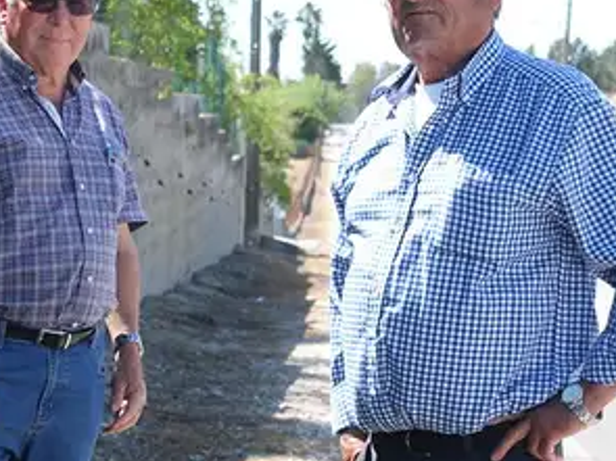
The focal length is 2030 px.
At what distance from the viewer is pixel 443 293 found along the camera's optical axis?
394 centimetres

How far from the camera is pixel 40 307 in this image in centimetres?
475

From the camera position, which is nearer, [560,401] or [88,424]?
[560,401]

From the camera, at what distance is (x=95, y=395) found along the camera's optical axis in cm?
493

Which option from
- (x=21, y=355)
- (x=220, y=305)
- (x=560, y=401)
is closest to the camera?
(x=560, y=401)

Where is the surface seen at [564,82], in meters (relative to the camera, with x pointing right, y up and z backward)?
(0.50, 0.29, -4.01)

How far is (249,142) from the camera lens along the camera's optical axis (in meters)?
34.0

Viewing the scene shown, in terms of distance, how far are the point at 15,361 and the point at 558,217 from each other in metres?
1.44

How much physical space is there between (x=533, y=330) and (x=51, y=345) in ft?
4.41

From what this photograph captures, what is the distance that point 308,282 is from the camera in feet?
90.1

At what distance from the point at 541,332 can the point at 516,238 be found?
19 centimetres

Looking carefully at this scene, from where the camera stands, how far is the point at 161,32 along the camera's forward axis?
71.5 ft

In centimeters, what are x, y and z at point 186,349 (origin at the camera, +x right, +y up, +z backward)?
(-93, -92, -1556)

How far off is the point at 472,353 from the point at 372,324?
0.79 feet

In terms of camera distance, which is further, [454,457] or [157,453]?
[157,453]

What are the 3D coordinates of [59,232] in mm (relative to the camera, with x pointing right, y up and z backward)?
(-591, -5, -4800)

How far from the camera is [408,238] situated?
4011 millimetres

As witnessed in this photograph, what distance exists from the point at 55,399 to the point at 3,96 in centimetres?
73

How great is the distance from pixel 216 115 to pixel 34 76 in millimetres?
21725

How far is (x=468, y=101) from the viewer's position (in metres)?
4.04

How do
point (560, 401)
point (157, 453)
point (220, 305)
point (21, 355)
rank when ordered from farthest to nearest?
point (220, 305), point (157, 453), point (21, 355), point (560, 401)

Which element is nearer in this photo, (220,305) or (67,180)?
(67,180)

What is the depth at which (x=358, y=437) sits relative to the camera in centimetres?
421
